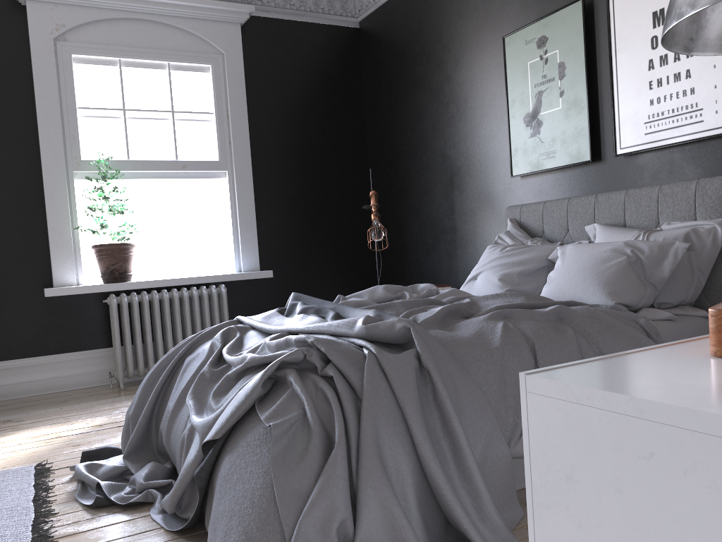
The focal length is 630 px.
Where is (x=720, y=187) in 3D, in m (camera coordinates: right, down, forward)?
(1.90, -0.51, 3.30)

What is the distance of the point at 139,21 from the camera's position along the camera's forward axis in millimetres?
5668

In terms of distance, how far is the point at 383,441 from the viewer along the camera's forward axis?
6.66 feet

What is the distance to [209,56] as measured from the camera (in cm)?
595

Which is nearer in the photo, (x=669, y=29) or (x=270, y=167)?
(x=669, y=29)

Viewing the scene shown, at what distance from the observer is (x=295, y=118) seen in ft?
21.3

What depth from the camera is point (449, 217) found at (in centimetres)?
568

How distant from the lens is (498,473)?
227 centimetres

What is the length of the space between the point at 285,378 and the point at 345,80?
5179 mm

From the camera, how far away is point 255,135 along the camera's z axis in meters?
6.29

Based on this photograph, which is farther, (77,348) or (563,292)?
(77,348)

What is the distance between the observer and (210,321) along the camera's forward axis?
591cm

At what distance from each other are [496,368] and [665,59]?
7.77 feet

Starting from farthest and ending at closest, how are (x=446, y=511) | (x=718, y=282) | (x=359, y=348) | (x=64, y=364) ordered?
(x=64, y=364), (x=718, y=282), (x=359, y=348), (x=446, y=511)

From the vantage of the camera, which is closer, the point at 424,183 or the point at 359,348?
the point at 359,348

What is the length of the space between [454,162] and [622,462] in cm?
514

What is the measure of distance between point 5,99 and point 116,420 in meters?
2.99

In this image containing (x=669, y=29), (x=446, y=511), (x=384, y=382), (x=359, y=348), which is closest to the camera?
(x=669, y=29)

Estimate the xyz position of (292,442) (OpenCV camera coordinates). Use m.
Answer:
(-0.22, 0.51, 2.01)

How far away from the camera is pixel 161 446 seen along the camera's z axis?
3112mm

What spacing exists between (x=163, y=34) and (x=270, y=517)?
5.16 meters

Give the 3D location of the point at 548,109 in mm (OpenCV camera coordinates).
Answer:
(1337, -1241, 4450)

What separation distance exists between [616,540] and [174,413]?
2596mm
